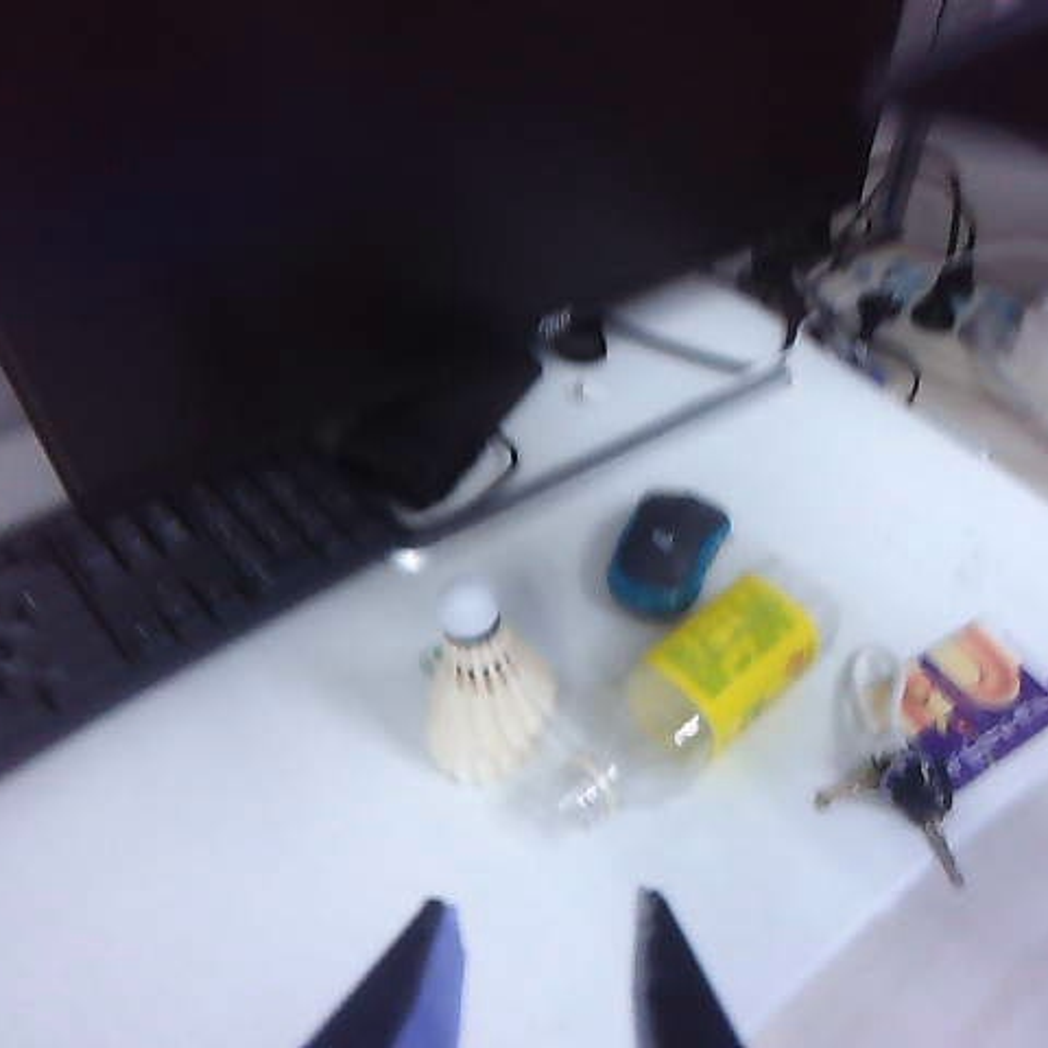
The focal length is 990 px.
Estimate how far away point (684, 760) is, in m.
0.483
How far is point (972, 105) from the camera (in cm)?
26.3
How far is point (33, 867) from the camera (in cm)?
44.6
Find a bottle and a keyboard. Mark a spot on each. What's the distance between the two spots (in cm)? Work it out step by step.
Bottle: pixel (719, 671), depth ≈ 47.5 cm
Keyboard: pixel (68, 612), depth ≈ 50.8 cm
Offset in the image plane ≈ 33.0 cm
Depth offset = 50.8 − 47.5 = 3.3 cm
Total distance = √(offset in the image plane² + depth offset²) = √(33.0² + 3.3²) = 33.2 cm
